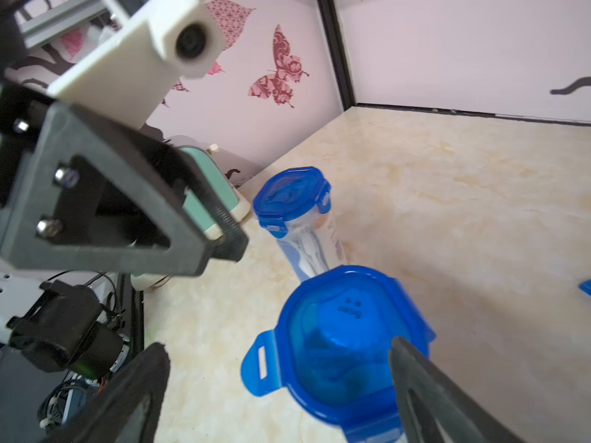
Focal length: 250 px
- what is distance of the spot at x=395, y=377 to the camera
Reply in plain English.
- The spot at x=395, y=377 sits about 3.9 inches away.
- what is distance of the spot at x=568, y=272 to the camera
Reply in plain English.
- The spot at x=568, y=272 sits about 10.6 inches away.
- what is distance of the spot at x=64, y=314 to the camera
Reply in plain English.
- The spot at x=64, y=314 sits about 12.0 inches away.
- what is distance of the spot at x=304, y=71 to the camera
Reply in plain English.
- The spot at x=304, y=71 sits about 26.9 inches away.
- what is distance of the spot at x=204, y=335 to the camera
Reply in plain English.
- The spot at x=204, y=335 sits about 14.5 inches away.
